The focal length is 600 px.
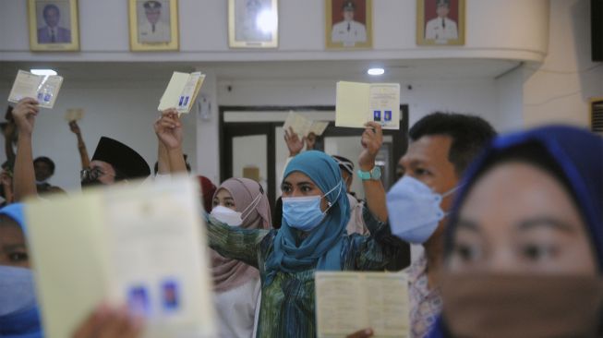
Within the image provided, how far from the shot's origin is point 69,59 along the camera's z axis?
636 centimetres

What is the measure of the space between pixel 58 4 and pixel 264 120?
2.80 m

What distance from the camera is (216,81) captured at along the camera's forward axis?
24.9 feet

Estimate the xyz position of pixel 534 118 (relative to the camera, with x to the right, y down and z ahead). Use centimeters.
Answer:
(280, -60, 715)

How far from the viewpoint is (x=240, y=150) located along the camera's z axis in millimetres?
7812

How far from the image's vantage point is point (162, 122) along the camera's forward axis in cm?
244

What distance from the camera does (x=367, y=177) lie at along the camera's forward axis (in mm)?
2396

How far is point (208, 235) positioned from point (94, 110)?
243 inches

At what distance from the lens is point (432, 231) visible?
1720 millimetres

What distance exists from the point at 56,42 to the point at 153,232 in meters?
6.25

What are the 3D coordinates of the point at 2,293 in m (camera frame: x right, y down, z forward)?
(-0.75, 0.31, 1.50)

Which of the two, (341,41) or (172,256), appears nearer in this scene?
(172,256)

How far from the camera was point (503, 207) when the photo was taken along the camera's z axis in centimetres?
80

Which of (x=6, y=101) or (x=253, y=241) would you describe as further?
(x=6, y=101)

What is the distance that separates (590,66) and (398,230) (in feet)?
20.9

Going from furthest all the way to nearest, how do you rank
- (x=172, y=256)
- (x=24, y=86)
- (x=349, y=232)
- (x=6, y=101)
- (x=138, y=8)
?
(x=6, y=101)
(x=138, y=8)
(x=349, y=232)
(x=24, y=86)
(x=172, y=256)

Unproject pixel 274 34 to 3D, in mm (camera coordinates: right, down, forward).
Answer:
(-285, -1431, 6340)

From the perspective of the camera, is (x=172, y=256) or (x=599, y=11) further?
(x=599, y=11)

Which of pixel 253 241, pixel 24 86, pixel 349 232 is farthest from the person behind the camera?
pixel 349 232

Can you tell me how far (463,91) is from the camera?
788 cm

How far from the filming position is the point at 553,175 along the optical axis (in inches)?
32.1

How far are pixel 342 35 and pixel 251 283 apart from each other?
143 inches

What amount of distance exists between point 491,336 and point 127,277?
447mm
